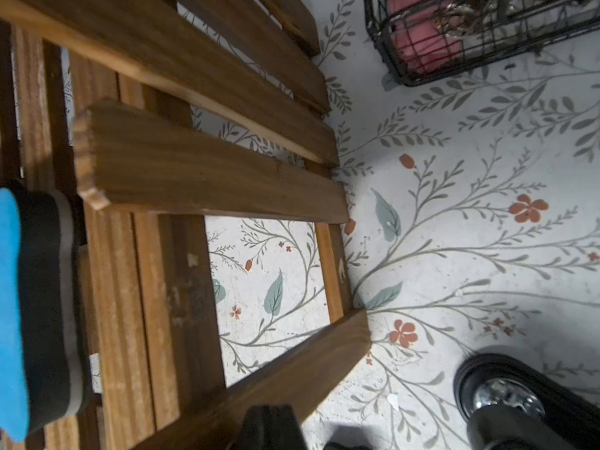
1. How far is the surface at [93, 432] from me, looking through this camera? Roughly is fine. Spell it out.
Four inches
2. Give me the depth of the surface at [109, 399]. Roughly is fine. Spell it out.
Four inches
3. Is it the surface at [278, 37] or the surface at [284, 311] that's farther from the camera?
The surface at [284, 311]
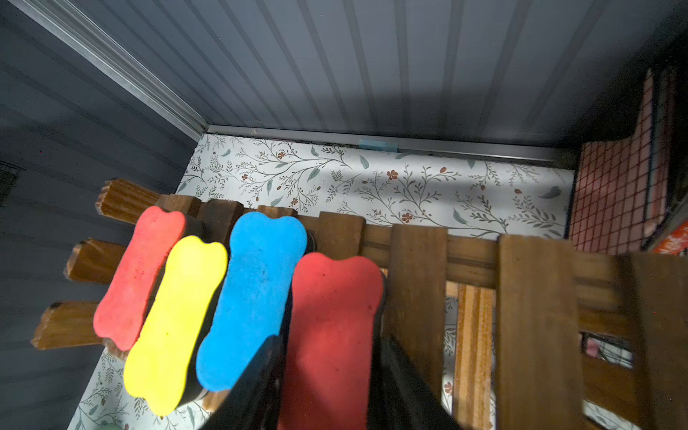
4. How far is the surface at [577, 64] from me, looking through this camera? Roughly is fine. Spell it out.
Ten inches
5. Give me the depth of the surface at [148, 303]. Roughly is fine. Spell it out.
Five inches
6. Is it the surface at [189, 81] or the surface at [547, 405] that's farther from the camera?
The surface at [189, 81]
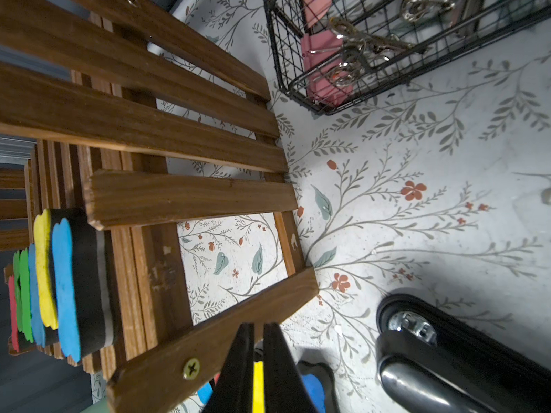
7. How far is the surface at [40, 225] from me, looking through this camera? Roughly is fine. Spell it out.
Six inches
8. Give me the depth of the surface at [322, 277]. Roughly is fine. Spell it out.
Nine inches
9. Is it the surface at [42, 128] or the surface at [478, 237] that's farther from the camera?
The surface at [478, 237]
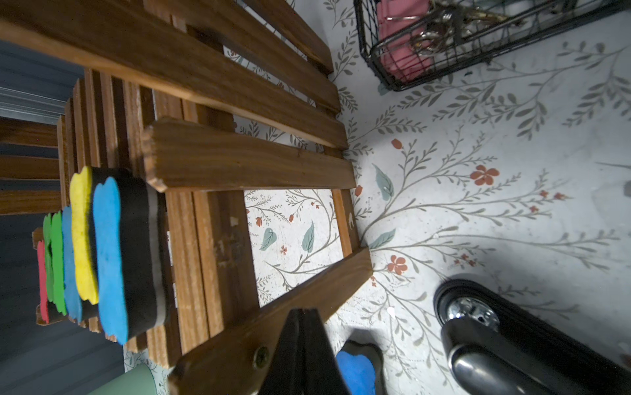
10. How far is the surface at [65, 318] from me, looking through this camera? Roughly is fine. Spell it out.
Eight inches
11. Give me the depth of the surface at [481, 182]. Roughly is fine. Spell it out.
Six inches
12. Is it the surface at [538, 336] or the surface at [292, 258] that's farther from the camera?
The surface at [292, 258]
